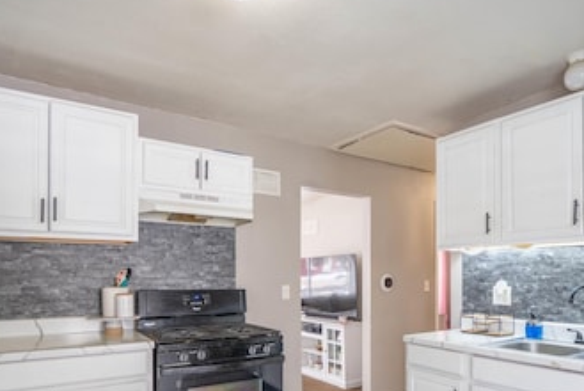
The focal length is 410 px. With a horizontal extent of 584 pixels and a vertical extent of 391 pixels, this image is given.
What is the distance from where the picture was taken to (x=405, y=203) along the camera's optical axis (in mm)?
4521

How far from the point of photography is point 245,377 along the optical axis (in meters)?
2.42

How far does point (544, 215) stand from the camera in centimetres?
236

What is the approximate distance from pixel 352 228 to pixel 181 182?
272 cm

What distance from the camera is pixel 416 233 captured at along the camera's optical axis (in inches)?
178

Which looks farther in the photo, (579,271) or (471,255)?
(471,255)

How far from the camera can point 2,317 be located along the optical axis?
242 centimetres

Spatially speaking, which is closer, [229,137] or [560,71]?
[560,71]

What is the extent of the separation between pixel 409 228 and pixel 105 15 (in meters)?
3.39

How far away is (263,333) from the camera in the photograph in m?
2.59

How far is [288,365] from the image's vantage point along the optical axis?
3.38 meters

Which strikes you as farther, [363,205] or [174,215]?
[363,205]

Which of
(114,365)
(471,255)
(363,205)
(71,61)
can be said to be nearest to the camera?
(114,365)

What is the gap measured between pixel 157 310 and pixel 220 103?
151 cm

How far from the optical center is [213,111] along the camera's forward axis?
3.23 m

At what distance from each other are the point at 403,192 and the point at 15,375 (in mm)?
3758

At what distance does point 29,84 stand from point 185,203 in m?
1.21

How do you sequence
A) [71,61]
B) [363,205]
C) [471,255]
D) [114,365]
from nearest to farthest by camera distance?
1. [114,365]
2. [71,61]
3. [471,255]
4. [363,205]

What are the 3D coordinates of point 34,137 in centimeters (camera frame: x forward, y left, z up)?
(246, 144, 29)

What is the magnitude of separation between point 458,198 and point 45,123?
2.59 m

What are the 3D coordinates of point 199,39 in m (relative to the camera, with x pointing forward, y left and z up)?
(2.34, 0.47, 0.77)

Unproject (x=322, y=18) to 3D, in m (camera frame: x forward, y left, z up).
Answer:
(2.15, -0.15, 0.80)

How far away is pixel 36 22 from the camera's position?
221 centimetres
